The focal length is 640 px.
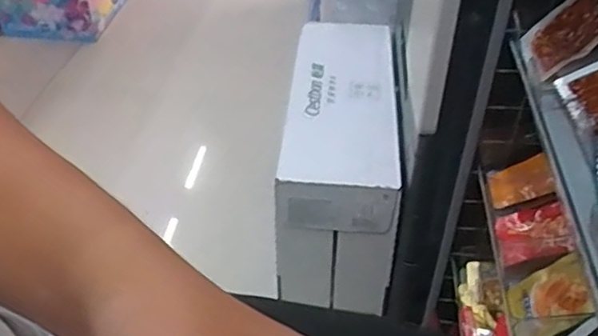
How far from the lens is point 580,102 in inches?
22.33

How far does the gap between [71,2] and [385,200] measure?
139.1 centimetres

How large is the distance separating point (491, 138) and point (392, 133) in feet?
0.850

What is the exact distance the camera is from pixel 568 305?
57.8 centimetres

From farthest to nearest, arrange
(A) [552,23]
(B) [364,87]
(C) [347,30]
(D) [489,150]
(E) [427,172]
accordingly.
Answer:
1. (C) [347,30]
2. (B) [364,87]
3. (E) [427,172]
4. (D) [489,150]
5. (A) [552,23]

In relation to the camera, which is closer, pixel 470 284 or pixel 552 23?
pixel 552 23

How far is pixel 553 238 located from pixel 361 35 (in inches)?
29.51

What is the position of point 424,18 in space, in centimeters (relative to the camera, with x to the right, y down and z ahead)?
(25.5, -30.6, 130.3)

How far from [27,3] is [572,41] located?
1.748m

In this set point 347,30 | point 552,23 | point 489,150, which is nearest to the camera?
point 552,23

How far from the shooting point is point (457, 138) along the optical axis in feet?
2.689

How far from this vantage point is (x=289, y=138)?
3.297ft

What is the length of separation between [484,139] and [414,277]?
0.932 ft

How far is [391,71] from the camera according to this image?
45.24 inches

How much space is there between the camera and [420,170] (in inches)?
34.77

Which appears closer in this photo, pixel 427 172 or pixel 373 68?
pixel 427 172

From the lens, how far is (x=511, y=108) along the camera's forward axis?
0.764 meters

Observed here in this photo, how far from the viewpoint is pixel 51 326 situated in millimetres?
264

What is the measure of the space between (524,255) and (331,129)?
0.451 metres

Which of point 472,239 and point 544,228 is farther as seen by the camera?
point 472,239

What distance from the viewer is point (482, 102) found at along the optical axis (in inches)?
30.40

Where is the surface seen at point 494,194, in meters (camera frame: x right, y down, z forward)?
(0.231, 0.031, 0.756)

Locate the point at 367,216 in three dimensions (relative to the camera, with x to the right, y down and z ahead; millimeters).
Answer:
(103, 73, 961)
